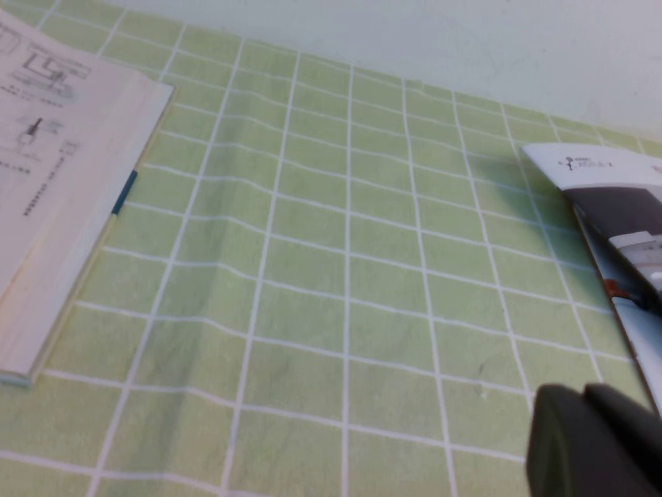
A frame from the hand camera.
Prompt: From where this photo was taken, how far away is the glossy leaflet seen at (621, 228)?
Response: 41.0 centimeters

Prompt: What's the camera depth reading for the spot at (132, 297)?
Response: 30.7 centimeters

Prompt: Find out if the spot at (644, 181) is farther than 20 centimeters from the camera
Yes or no?
Response: yes

Prompt: If I'm looking through this camera, how far away is the spot at (470, 81)?
Response: 57.3 centimeters

Prompt: I'd like the distance from the camera to the spot at (367, 297).
Response: 35.1 centimeters

Prompt: How far is the glossy leaflet seen at (621, 228) located from the spot at (356, 452)?
Response: 24.5 centimeters

Prompt: Does the spot at (420, 440) lie beyond 20 centimeters of the camera? Yes or no?
Response: yes

